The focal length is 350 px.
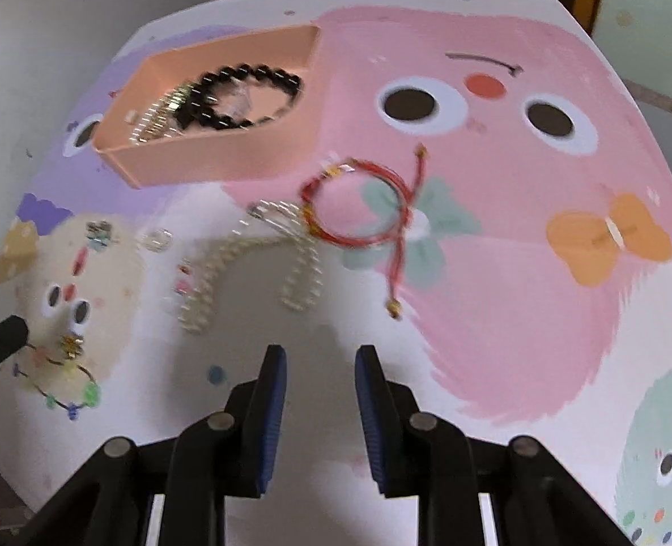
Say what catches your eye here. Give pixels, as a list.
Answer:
- pearl necklace (225,254)
- red string bracelet (358,209)

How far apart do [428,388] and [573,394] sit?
81 mm

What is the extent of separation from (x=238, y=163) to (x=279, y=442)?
0.166 meters

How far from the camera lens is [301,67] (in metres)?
0.262

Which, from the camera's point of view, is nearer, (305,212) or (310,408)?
(310,408)

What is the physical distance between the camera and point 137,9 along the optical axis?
74.6cm

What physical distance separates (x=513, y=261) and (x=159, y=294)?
21.3cm

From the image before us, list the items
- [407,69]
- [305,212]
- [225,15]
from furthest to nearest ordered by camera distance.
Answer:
[225,15]
[407,69]
[305,212]

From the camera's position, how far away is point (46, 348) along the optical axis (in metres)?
0.199

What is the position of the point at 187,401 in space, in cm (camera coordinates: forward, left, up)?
(17.1, 8.2, -7.3)

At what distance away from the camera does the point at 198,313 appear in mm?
191

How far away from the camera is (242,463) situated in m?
0.067

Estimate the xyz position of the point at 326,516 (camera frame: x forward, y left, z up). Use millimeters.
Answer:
(139, 3, -119)

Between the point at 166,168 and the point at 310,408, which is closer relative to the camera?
the point at 310,408

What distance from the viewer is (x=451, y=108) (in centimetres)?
22.6

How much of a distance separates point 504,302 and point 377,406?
0.113m

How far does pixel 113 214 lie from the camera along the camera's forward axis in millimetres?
237

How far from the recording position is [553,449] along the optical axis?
0.436 ft
